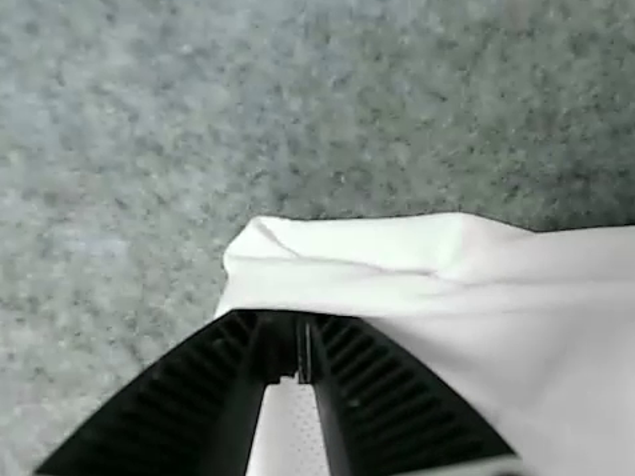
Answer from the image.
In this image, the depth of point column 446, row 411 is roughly 9.3 cm.
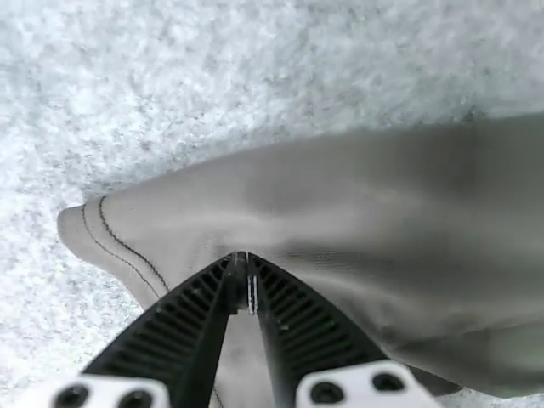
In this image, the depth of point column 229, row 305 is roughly 11.8 cm.
